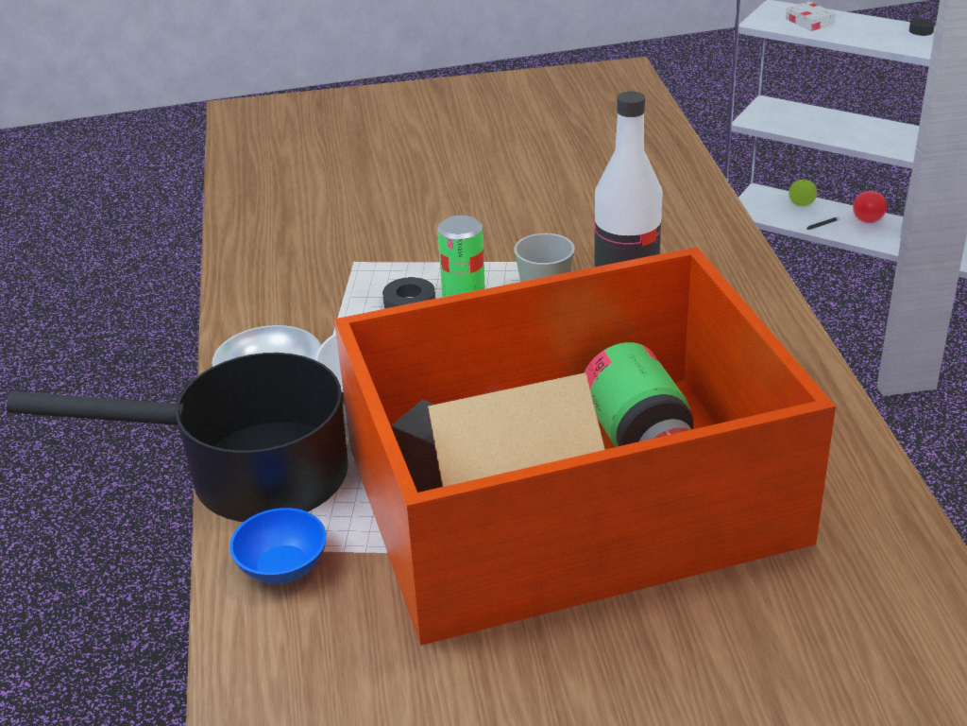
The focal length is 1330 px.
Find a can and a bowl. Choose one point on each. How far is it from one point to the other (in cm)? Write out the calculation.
Can: at (461, 255), depth ≈ 156.6 cm
Bowl: at (279, 544), depth ≈ 132.7 cm
Offset across the image ≈ 35.4 cm
Depth offset = 156.6 - 132.7 = 23.9 cm
Straight-line distance = sqrt(offset across the image^2 + depth offset^2) = sqrt(35.4^2 + 23.9^2) = 42.7 cm
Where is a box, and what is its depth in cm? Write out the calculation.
Location: (515, 429)
Opposite edges: (435, 446), (595, 411)
Size in pixels = sqrt((595 - 435)^2 + (446 - 411)^2) = 164 px
Real size ≈ 15.3 cm
Depth = focal length * real size / size in pixels = 1330 * 15.3 / 164 = 124.1 cm
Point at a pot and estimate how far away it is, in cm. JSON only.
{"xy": [241, 421], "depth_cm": 147.6}
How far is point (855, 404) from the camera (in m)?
1.481
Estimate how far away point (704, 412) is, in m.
1.474
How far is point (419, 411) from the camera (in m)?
1.336
